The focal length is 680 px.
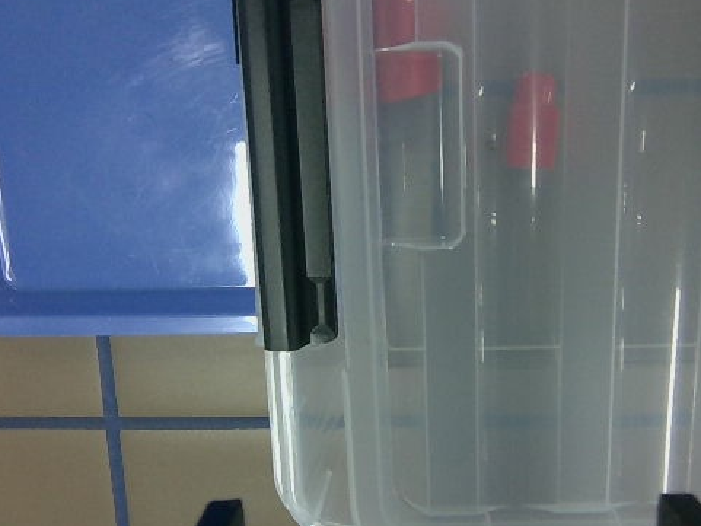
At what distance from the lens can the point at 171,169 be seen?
464mm

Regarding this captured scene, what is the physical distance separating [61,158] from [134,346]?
0.14 metres

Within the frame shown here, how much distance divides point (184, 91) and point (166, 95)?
0.01 meters

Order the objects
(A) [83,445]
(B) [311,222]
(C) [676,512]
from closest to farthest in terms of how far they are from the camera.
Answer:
(C) [676,512] < (B) [311,222] < (A) [83,445]

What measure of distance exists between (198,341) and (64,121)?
0.17 m

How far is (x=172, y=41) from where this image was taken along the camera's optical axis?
445mm

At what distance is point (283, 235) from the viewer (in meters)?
0.29

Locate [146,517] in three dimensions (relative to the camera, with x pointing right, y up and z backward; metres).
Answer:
(-0.156, -0.196, -0.527)

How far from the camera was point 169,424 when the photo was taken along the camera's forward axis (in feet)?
1.67

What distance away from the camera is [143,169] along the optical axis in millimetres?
465

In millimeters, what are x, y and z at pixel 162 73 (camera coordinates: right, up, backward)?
(-122, 123, -450)

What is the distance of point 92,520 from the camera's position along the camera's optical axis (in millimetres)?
531

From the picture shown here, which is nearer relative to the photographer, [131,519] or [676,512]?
[676,512]

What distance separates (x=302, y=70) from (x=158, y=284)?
0.831ft

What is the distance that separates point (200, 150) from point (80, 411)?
0.705 ft

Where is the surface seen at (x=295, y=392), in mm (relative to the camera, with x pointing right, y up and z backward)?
(-25, -60, -312)

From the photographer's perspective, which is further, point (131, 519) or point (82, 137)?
point (131, 519)

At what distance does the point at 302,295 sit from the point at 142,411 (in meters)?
0.27

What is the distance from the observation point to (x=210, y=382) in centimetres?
49.8

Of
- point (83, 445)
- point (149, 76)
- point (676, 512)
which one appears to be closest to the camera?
point (676, 512)

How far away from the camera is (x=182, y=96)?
452mm

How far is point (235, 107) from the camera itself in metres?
0.45

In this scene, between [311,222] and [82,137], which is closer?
[311,222]
